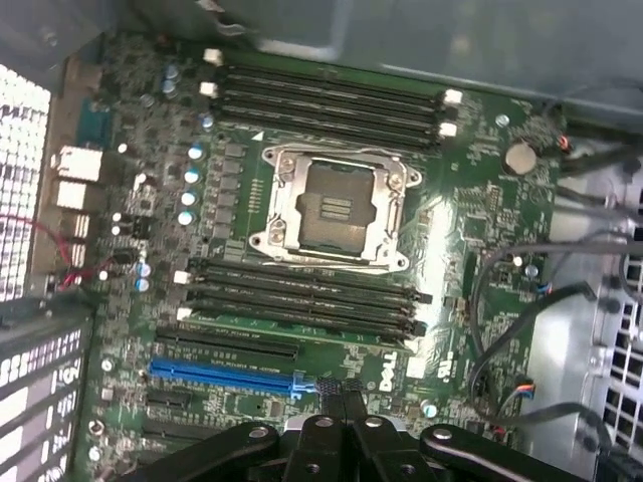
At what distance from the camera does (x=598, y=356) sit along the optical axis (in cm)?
28.1

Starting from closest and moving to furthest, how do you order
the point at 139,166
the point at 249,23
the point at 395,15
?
the point at 395,15 < the point at 249,23 < the point at 139,166

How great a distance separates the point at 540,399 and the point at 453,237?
137 millimetres

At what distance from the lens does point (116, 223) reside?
25.2cm

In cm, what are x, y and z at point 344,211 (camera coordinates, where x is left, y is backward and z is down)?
(-1.5, -25.6, -2.2)

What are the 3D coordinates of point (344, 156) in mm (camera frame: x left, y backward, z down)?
(-15, -256, -58)

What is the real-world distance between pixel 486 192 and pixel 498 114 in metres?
0.052

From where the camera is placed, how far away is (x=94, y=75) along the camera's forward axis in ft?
0.742

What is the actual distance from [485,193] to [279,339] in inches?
6.56

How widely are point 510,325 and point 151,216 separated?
24.0 centimetres

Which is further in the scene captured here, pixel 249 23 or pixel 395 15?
pixel 249 23

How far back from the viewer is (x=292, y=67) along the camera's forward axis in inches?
10.00

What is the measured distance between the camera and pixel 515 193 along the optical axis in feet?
0.860

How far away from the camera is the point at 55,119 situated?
218 mm

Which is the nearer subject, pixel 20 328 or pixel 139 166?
pixel 20 328

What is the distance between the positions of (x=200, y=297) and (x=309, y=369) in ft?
0.277

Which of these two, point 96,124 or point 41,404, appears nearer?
point 41,404

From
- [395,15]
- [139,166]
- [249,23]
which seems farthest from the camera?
[139,166]

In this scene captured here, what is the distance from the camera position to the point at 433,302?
0.261m

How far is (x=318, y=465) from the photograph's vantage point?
83mm

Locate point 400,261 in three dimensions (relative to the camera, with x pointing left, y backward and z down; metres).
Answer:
(-0.052, -0.260, 0.010)

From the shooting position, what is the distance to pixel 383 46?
0.749 ft

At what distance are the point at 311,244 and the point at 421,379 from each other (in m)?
0.115
